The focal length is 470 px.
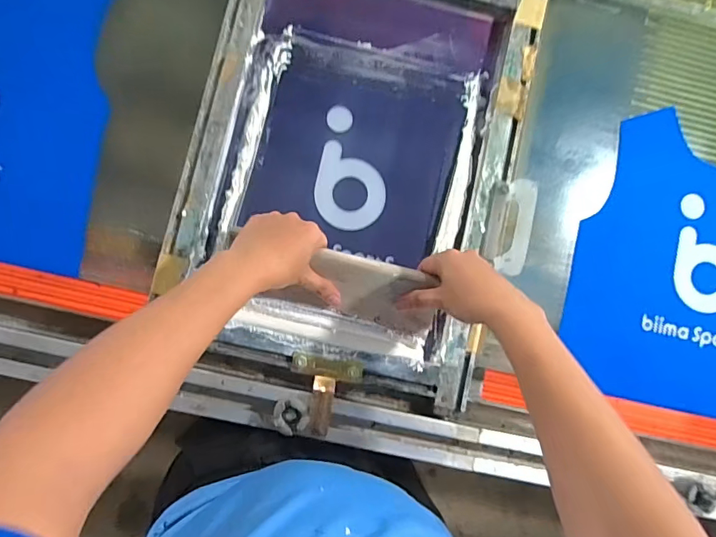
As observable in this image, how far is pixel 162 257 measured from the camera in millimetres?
559

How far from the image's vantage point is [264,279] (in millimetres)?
457

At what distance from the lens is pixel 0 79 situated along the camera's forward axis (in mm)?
587

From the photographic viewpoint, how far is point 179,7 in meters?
0.612

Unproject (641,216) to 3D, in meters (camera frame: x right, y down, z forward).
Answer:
(0.383, -0.070, 0.663)

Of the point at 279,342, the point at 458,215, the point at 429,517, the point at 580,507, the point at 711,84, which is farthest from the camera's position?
the point at 711,84

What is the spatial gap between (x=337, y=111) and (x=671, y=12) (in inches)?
19.81

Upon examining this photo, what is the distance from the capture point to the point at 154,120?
23.70 inches

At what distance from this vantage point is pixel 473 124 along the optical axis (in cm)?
64.5

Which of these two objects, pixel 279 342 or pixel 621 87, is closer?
pixel 279 342

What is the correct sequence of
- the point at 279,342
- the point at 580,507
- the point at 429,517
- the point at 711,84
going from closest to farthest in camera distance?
1. the point at 580,507
2. the point at 429,517
3. the point at 279,342
4. the point at 711,84

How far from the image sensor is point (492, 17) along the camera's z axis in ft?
2.143

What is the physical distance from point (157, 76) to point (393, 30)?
1.045 feet

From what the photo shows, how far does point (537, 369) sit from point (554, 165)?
362 mm

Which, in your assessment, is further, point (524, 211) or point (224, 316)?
point (524, 211)

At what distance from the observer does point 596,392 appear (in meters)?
0.396

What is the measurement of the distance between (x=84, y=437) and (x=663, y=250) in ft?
2.352

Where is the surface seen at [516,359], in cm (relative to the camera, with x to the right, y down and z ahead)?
(14.0, 8.1, 43.0)

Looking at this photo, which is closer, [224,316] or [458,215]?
[224,316]

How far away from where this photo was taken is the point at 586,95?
66.6cm

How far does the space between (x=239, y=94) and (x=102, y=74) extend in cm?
17.5

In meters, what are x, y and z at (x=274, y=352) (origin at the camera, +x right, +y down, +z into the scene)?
(-0.102, 0.102, 0.566)

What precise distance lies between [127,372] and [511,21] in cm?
62.8
